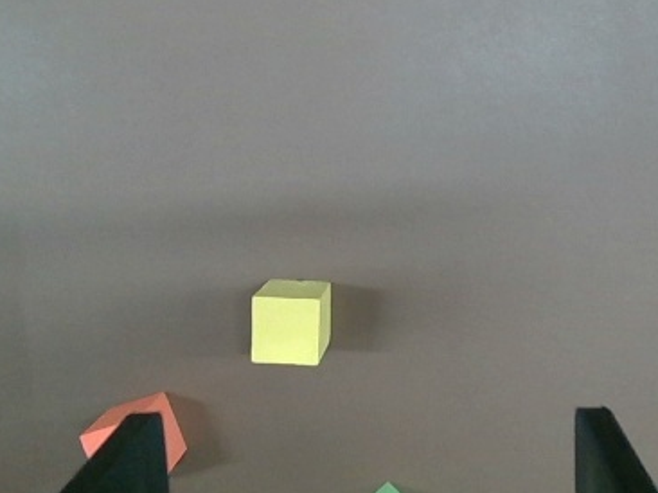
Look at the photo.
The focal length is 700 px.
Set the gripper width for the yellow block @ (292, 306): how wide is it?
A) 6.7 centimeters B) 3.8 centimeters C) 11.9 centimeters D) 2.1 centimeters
A
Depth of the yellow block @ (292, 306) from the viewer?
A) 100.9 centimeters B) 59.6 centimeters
B
